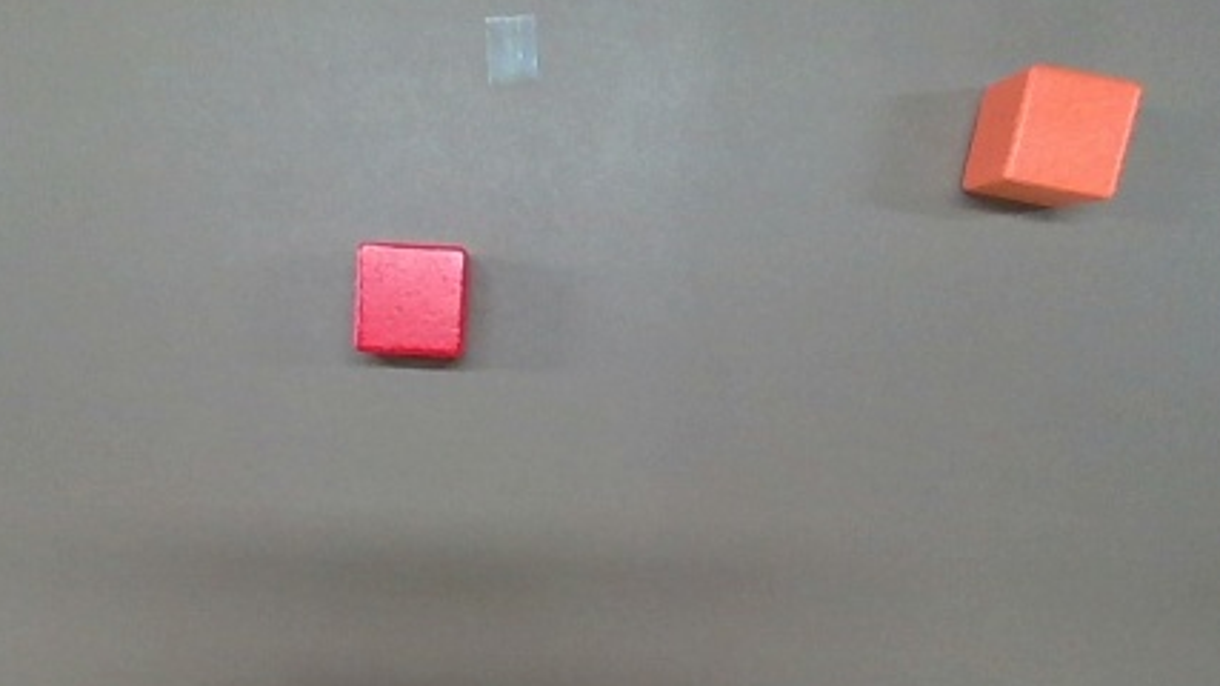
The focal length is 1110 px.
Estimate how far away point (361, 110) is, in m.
0.529
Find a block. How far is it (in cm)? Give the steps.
Position in the image: (1052, 132)
Edges: (979, 120), (1124, 154)
Span in the image = sqrt((1124 - 979)^2 + (154 - 120)^2) = 149 px
Physical span ≈ 6.1 cm
Distance from the camera = focal length * physical span / span in the image = 1110 * 6.1 / 149 = 45.4 cm
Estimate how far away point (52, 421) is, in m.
0.564
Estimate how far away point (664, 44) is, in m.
0.517
